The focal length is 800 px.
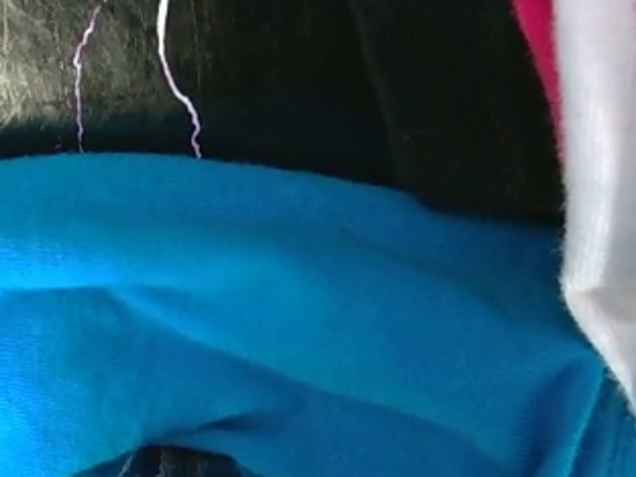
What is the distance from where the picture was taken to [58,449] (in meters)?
0.121

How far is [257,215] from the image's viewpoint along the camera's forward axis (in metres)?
0.113

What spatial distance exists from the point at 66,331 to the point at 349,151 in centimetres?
5.0

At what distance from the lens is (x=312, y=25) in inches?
4.24

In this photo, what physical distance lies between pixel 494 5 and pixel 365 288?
3.9 centimetres

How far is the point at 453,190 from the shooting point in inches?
4.59

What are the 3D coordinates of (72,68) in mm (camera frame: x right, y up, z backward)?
(-33, 23, -107)

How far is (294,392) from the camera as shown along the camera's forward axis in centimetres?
12.2

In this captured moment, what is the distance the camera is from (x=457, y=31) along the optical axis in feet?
0.350

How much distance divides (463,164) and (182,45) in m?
0.041

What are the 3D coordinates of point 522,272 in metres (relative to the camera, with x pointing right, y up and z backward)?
(0.029, -0.005, -0.120)

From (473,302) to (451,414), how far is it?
17mm

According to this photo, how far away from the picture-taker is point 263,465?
0.120m

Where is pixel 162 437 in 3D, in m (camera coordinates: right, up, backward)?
(-0.024, -0.031, -0.119)

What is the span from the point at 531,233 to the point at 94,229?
0.063 meters

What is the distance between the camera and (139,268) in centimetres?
11.1

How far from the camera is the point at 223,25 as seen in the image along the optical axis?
106mm
